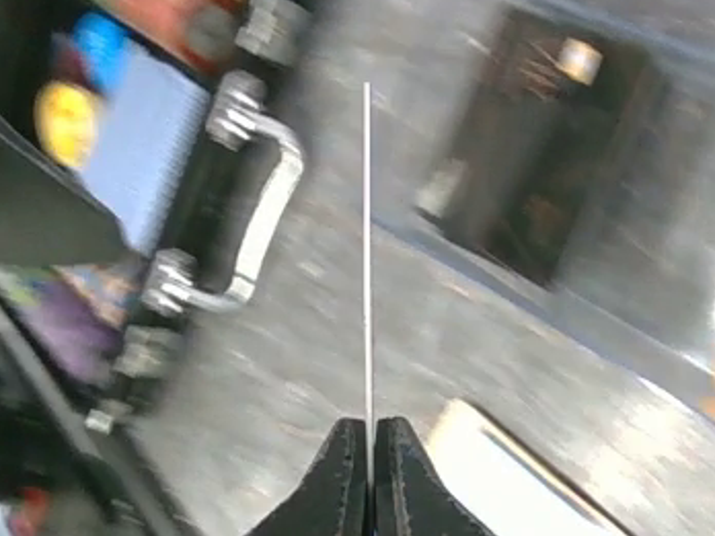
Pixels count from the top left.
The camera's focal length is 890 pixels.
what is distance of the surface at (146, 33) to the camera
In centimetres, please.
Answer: 47.9
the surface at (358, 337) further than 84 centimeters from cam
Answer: no
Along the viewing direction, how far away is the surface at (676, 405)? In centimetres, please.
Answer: 30.9
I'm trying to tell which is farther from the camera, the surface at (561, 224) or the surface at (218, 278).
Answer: surface at (218, 278)
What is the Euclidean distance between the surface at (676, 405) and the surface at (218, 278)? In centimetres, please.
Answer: 25.1
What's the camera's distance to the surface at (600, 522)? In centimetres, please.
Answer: 32.0
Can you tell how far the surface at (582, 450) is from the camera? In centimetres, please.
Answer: 33.1
